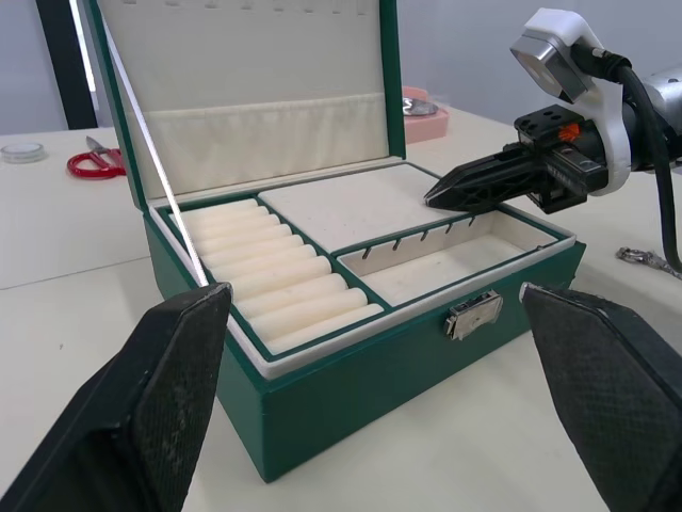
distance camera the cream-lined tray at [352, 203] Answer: It's 290mm away.
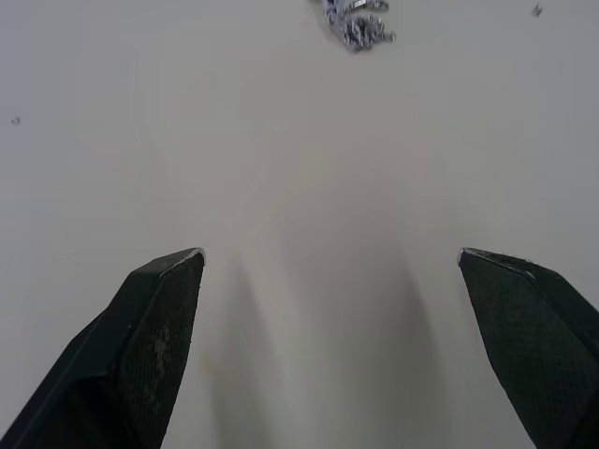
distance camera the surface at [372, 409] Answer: It's 108mm away.
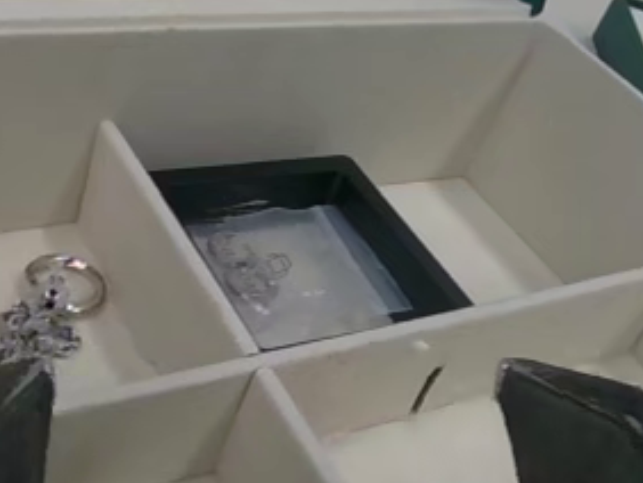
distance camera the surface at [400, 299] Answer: It's 240mm away.
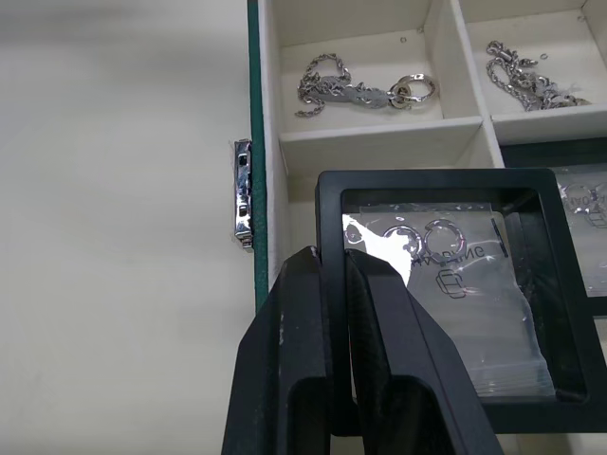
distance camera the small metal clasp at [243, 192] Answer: It's 113mm away.
